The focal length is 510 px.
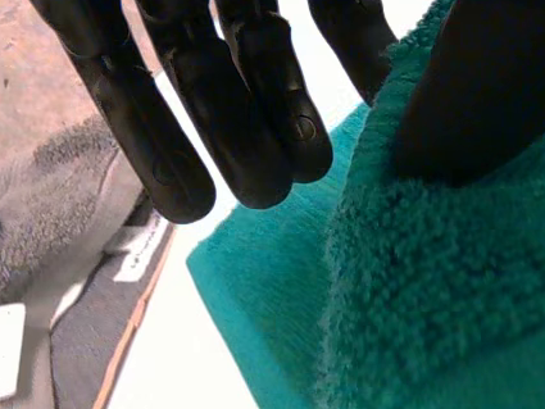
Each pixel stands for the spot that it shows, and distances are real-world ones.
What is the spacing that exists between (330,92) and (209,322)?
14.9 cm

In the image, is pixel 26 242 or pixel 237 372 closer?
pixel 237 372

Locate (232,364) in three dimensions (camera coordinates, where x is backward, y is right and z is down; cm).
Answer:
(-19.2, -1.5, 6.1)

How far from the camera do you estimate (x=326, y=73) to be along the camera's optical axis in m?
0.309

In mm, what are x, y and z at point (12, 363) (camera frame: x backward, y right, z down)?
(-218, -108, 66)

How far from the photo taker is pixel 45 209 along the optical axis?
0.261 metres

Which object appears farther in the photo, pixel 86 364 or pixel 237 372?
pixel 86 364

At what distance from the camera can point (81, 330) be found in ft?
0.810

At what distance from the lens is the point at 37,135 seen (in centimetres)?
58.6

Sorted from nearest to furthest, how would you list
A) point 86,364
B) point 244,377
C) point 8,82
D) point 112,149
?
point 244,377 → point 86,364 → point 112,149 → point 8,82

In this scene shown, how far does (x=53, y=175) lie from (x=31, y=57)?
13.35 inches

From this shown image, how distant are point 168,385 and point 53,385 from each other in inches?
2.36

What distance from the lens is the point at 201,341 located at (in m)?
0.210

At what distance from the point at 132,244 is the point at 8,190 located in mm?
72

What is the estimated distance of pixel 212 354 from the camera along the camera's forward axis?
202mm

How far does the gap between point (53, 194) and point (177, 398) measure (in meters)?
0.131

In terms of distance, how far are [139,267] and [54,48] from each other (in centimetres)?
39.4

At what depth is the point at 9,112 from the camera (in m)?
0.569

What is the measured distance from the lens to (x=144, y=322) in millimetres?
240

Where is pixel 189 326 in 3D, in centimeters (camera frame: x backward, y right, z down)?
(-22.2, -3.6, 5.3)

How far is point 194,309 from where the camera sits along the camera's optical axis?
22.8cm

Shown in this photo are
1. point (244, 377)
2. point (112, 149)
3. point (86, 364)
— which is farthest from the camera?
point (112, 149)

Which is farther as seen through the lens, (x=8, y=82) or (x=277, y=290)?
(x=8, y=82)
